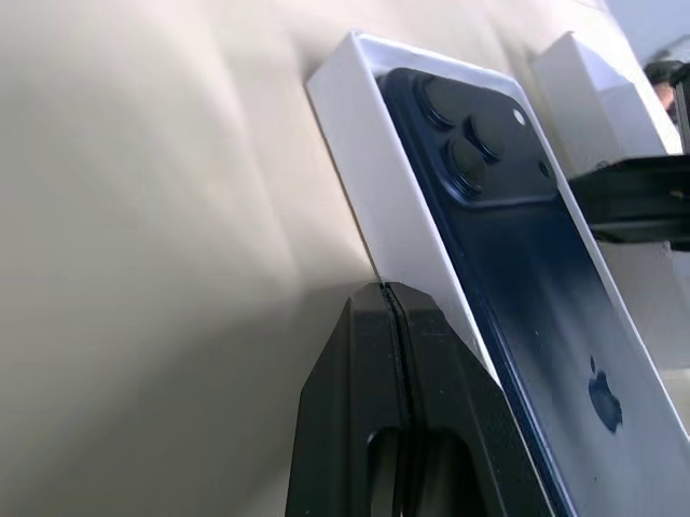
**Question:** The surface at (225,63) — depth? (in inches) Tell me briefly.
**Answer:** The surface at (225,63) sits 4.1 inches from the camera.

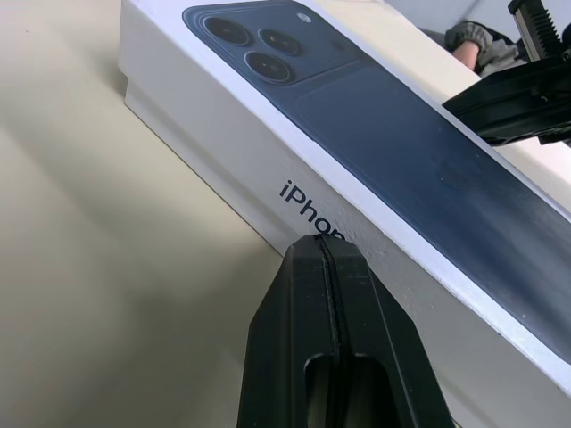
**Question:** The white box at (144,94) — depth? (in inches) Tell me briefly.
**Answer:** The white box at (144,94) sits 4.8 inches from the camera.

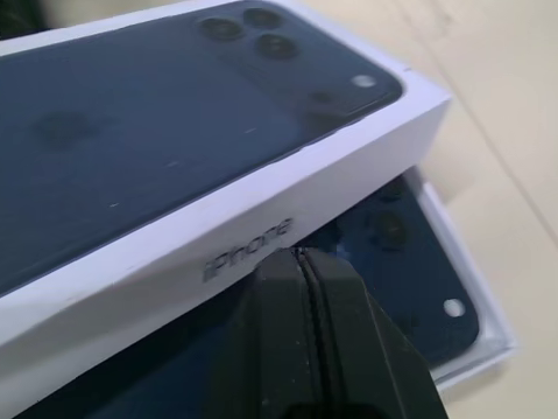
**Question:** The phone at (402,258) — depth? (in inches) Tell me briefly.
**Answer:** The phone at (402,258) sits 5.9 inches from the camera.

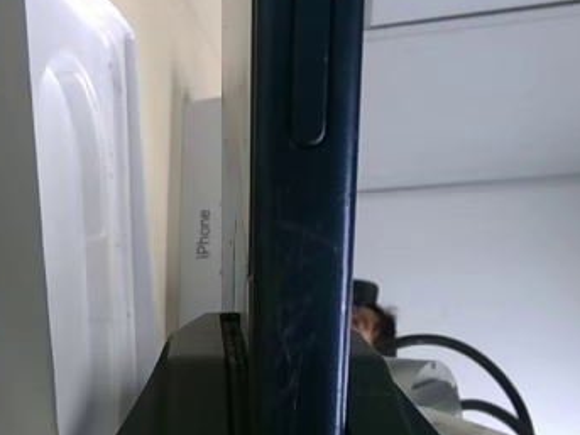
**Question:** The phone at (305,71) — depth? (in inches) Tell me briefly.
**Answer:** The phone at (305,71) sits 2.5 inches from the camera.

